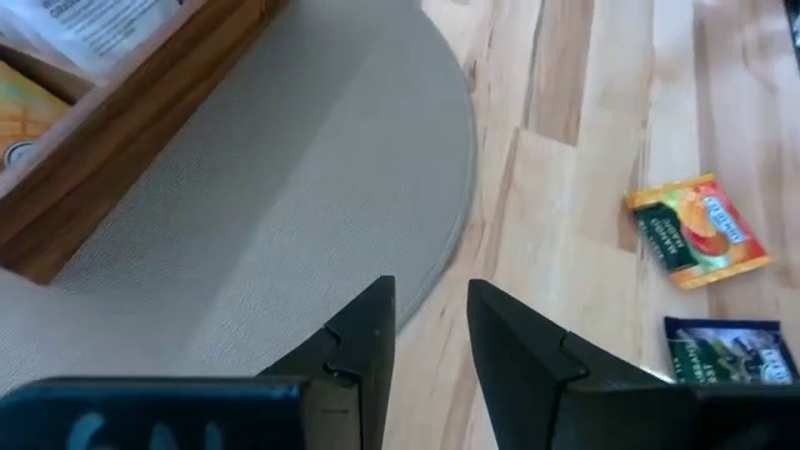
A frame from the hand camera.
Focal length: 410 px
Figure out whether the yellow tea packet at (695, 230) lies left or right of the hand.
Right

I need the approach-axis distance from the fingertips to the yellow tea packet at (695, 230). Report lengths in metres.
About 0.136 m

